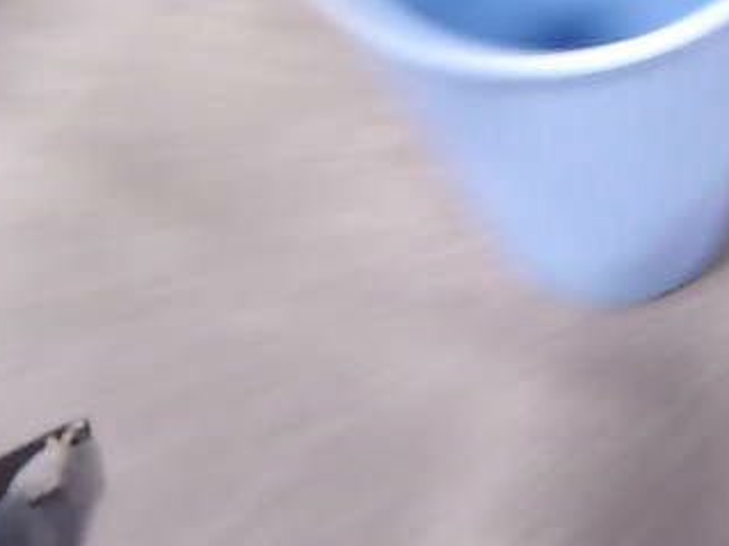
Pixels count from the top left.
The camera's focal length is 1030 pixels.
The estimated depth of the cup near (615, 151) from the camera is 0.162 meters.
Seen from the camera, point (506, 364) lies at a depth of 0.235 meters.
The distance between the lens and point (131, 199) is 0.284 meters.
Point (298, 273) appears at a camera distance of 0.261 meters.
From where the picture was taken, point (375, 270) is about 0.255 meters away.
